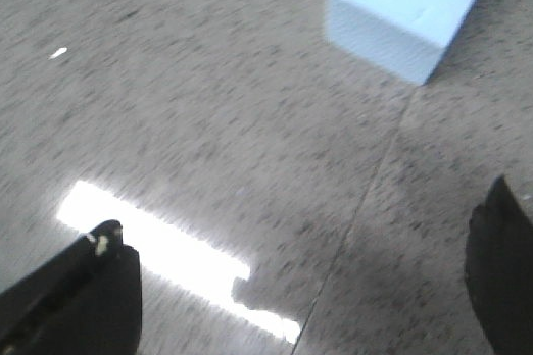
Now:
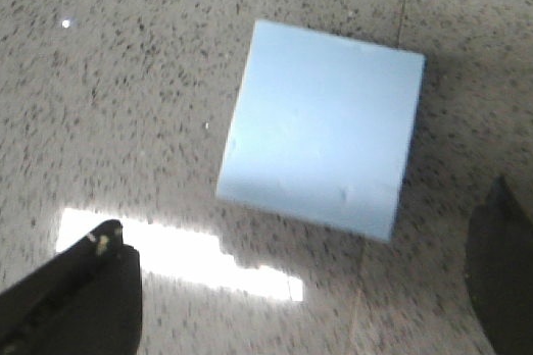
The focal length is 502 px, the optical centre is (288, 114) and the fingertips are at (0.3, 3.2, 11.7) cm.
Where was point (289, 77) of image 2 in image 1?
out of view
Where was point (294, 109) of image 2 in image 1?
out of view
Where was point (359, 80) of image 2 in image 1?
out of view
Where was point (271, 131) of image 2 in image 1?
out of view
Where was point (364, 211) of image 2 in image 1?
[431, 25]
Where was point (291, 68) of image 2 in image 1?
out of view
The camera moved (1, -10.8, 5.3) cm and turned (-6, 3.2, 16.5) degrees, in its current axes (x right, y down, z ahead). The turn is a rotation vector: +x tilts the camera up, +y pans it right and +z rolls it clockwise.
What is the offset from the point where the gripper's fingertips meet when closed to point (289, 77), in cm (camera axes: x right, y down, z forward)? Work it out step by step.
In image 1: out of view, so can't triangulate
Depth by eye ≈ 17.1 cm
Right of the camera = (x − centre x) × depth / focal length = (289 − 288) × 17.1 / 502 = 0.0 cm
Down from the camera = (y − centre y) × depth / focal length = (77 − 114) × 17.1 / 502 = -1.3 cm
From the fingertips = (right, down, depth) − fingertips = (0.0, -1.3, 17.1) − (0.3, 3.2, 11.7) = (-0.3, -4.5, 5.4) cm
Between the fingers? no
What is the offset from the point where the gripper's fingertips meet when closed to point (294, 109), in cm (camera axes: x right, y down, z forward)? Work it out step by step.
In image 1: out of view, so can't triangulate
Depth by eye ≈ 16.9 cm
Right of the camera = (x − centre x) × depth / focal length = (294 − 288) × 16.9 / 502 = 0.2 cm
Down from the camera = (y − centre y) × depth / focal length = (109 − 114) × 16.9 / 502 = -0.2 cm
From the fingertips = (right, down, depth) − fingertips = (0.2, -0.2, 16.9) − (0.3, 3.2, 11.7) = (-0.1, -3.4, 5.2) cm
Between the fingers? no
